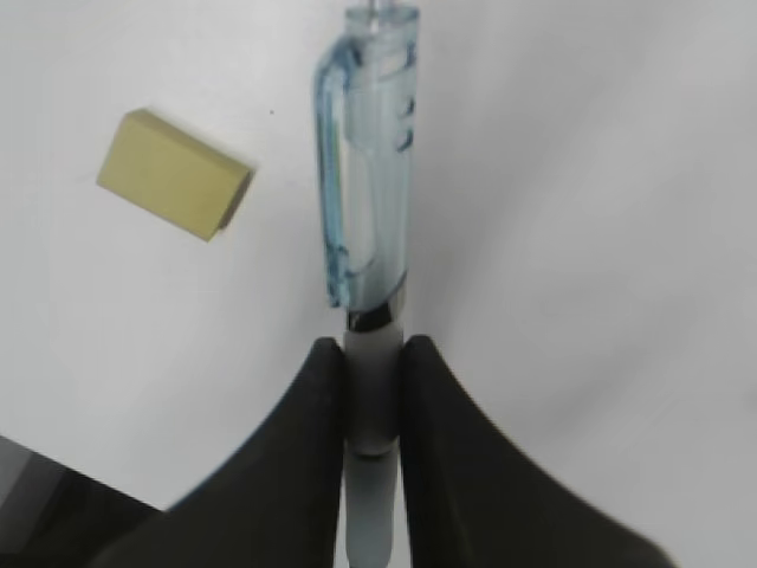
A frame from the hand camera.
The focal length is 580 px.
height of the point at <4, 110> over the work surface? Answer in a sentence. Its height is 0.000 m.
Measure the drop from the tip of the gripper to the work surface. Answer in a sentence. I'd estimate 0.050 m.
